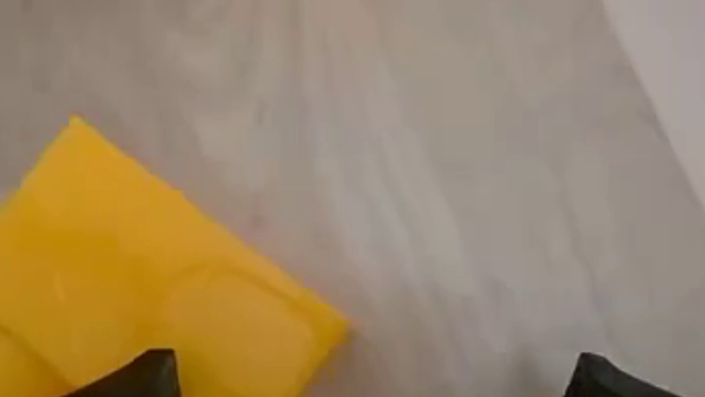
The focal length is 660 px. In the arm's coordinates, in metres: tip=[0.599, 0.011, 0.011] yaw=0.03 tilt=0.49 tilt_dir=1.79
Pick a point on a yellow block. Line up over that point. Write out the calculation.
Yellow block: pixel (134, 274)
Spot straight below the gripper: (379, 375)
Offset right in the image ≈ -0.039 m
Offset up in the image ≈ 0.017 m
Image right, in the arm's axes = (cos(yaw), sin(yaw)) = (cos(0.03), sin(0.03)) = (1.000, 0.030)
Image up, in the arm's axes = (-sin(yaw), cos(yaw)) = (-0.030, 1.000)
Move = offset right × image right + offset up × image up = -0.039 × (1.000, 0.030) + 0.017 × (-0.030, 1.000) = (-0.040, 0.016) m
New position = tip + move = (0.599, 0.011) + (-0.040, 0.016) = (0.559, 0.027) m
Distance to move = √((-0.040)² + 0.016²) = 0.043 m
Lined up already (within 0.02 m)? 0.043 ≥ 0.02, so no
